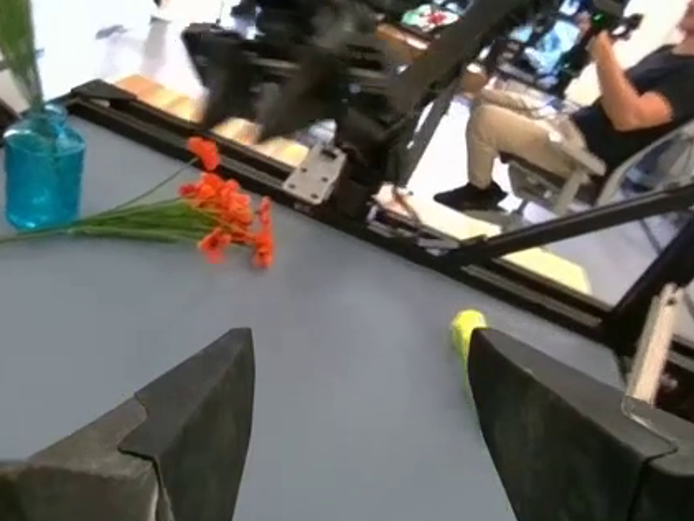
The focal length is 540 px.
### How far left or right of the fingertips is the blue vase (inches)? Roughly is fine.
Roughly 10 inches left.

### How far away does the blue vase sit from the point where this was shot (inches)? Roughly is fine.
18 inches.

